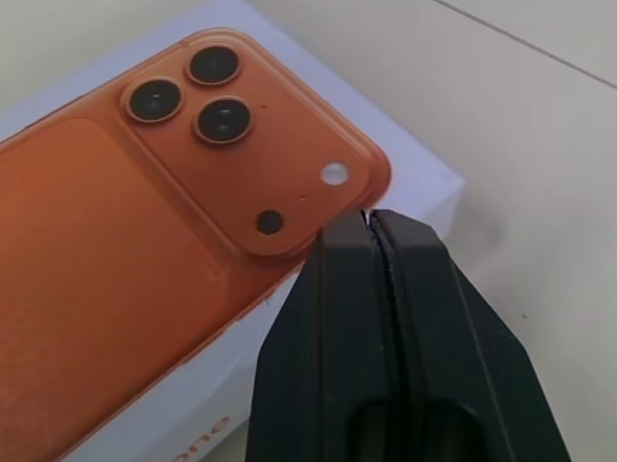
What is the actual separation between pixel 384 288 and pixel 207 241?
0.065m

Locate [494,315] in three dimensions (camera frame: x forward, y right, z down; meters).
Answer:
(0.070, 0.023, 0.010)

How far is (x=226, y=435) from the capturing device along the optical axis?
136 millimetres

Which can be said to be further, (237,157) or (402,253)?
(237,157)

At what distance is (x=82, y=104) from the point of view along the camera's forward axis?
14.9 centimetres

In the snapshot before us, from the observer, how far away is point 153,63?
0.158 m

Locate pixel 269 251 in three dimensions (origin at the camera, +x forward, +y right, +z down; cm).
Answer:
(12.8, -0.9, 0.4)

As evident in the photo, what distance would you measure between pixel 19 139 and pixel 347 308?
0.374 feet

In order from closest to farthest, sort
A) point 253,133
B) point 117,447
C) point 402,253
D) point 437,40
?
point 402,253
point 117,447
point 253,133
point 437,40

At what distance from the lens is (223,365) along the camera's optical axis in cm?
11.6

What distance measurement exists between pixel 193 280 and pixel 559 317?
0.099 m

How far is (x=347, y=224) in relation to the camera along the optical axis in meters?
0.086

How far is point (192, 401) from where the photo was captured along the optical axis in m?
0.113

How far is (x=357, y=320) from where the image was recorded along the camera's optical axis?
66 mm

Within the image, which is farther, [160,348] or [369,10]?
[369,10]

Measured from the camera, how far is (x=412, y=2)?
8.85 inches

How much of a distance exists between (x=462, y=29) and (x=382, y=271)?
0.562 ft
